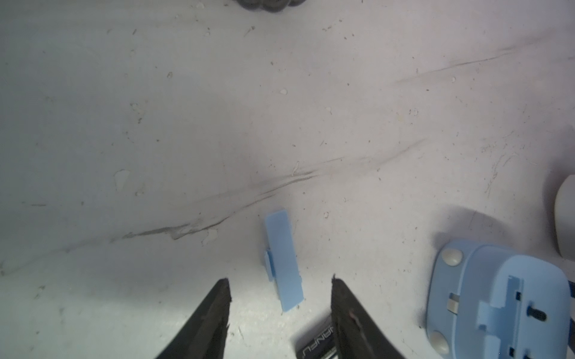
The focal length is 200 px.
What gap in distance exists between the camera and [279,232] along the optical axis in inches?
5.15

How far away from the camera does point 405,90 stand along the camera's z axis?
0.535 ft

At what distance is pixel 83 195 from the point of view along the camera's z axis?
0.343 ft

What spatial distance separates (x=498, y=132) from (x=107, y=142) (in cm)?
31.1

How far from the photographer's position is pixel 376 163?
6.00 inches

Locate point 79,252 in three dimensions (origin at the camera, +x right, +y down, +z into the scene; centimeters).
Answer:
(-10.4, 3.6, 10.3)

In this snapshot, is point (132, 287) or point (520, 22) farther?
point (520, 22)

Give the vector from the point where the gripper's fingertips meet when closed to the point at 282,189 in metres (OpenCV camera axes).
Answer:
(0.000, -0.043, 0.037)

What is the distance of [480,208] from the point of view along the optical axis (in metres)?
0.181

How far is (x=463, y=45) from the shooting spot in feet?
0.602

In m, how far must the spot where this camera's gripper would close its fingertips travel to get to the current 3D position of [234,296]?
0.043

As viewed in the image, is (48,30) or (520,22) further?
(520,22)

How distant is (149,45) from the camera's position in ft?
0.378

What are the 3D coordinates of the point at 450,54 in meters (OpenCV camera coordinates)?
(0.149, -0.102, 0.179)

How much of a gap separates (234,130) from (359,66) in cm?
10.5

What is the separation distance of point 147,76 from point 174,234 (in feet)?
0.280

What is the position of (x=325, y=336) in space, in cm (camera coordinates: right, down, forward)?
(2.9, 10.0, 13.5)

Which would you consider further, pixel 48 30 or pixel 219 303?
pixel 48 30

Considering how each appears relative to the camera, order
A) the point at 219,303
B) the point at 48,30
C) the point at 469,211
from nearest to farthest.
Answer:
the point at 219,303 < the point at 48,30 < the point at 469,211

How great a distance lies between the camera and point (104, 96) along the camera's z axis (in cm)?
10.8

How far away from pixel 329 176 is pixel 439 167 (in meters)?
0.103

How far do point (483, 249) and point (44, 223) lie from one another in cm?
27.0

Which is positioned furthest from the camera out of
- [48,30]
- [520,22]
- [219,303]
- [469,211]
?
[520,22]

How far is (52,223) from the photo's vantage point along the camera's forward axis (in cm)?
10.1

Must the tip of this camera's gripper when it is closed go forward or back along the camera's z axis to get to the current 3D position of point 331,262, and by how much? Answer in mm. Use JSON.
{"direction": "forward", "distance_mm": 45}

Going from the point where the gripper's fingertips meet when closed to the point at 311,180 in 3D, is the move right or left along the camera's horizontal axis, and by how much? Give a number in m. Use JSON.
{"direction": "right", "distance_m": 0.020}

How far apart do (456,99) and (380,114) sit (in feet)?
0.274
